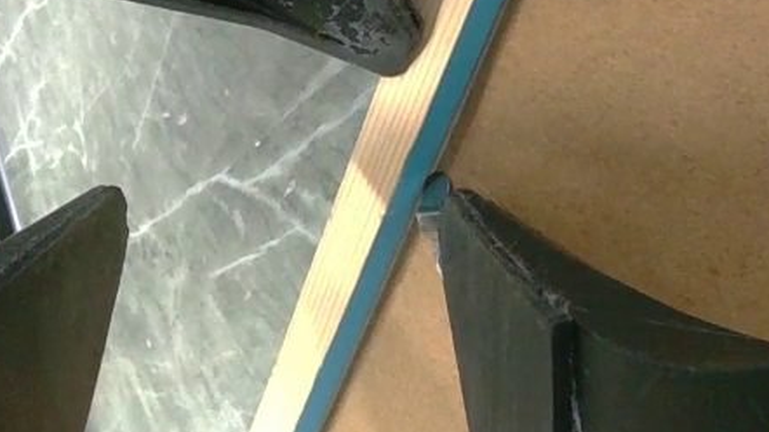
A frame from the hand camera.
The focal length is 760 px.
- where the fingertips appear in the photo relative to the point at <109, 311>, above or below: Above
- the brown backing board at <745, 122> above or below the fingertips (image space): Above
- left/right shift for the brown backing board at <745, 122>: Right 6.9 centimetres
